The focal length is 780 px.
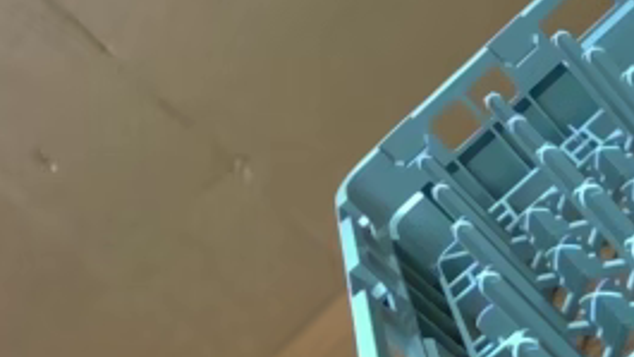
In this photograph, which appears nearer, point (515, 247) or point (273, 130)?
point (515, 247)

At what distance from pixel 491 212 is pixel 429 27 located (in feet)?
0.521

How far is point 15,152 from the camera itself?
0.628 metres

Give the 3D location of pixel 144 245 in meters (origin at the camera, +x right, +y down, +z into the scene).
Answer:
(-0.137, 0.054, 0.653)

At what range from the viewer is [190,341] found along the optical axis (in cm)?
68.4

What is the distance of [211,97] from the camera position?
60.7 centimetres

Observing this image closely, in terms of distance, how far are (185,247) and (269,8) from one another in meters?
0.208

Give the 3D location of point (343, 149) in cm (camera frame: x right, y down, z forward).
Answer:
(2.3, -2.3, 61.9)

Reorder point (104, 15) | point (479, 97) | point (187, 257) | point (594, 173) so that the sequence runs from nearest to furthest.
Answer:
point (594, 173) → point (479, 97) → point (104, 15) → point (187, 257)

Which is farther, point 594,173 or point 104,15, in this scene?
point 104,15

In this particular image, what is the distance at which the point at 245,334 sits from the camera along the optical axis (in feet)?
2.230

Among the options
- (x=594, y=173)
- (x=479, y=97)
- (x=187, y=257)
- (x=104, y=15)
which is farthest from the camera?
(x=187, y=257)

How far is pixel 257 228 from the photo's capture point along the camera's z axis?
645 millimetres

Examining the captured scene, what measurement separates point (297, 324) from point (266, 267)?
0.198 feet

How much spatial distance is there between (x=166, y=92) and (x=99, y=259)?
155mm

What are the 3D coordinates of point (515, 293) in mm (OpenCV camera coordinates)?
(88, 50, 333)

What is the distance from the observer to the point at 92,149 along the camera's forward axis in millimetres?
625

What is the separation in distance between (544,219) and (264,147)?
0.253 meters

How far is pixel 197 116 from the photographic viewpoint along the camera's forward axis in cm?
61.3

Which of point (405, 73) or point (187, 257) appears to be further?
point (187, 257)

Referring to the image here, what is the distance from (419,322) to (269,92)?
0.262 m

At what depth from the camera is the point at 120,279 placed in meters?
0.665

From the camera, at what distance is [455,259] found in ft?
1.671
